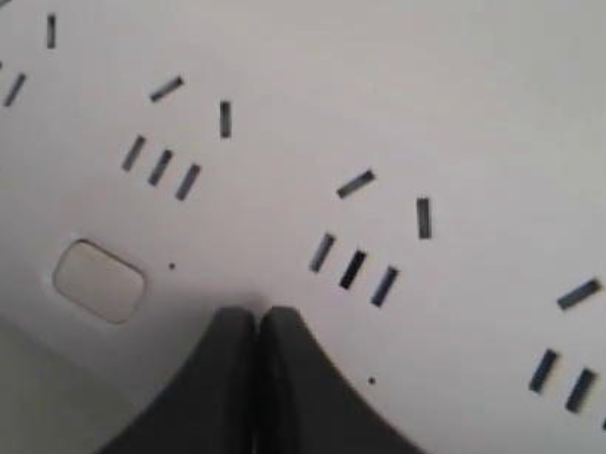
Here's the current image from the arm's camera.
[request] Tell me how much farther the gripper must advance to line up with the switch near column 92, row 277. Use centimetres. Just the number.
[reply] 2.4
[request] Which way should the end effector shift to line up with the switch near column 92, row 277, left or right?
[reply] left
